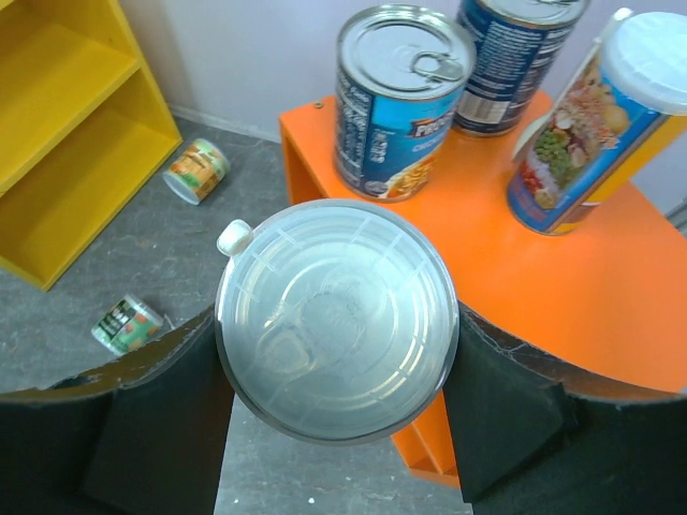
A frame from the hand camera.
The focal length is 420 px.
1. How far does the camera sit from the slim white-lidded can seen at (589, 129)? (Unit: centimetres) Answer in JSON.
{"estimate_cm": 24.6}
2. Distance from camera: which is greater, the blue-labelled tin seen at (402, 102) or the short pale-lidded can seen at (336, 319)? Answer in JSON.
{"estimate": "blue-labelled tin"}
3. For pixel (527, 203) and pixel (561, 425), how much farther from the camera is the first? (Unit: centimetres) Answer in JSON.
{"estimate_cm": 25.8}
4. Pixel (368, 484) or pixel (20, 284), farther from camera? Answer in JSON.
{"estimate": "pixel (20, 284)"}
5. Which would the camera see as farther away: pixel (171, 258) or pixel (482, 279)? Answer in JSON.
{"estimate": "pixel (171, 258)"}
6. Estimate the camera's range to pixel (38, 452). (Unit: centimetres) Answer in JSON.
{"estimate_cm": 5.1}
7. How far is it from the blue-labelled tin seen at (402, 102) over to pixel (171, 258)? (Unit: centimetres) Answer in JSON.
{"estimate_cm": 55.1}
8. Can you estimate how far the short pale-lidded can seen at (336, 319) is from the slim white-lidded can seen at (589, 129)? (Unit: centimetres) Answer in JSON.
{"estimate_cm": 22.0}
